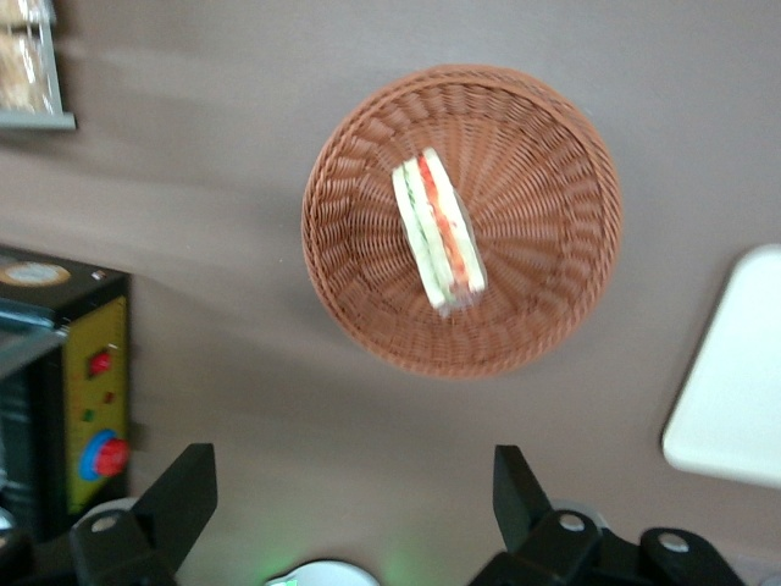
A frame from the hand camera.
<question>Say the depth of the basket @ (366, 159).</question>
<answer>456 mm.</answer>
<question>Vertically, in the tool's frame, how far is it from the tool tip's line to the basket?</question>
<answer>Up by 136 mm.</answer>
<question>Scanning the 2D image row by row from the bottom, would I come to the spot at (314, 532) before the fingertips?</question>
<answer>Yes.</answer>
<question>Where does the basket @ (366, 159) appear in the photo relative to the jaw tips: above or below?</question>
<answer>Above.</answer>
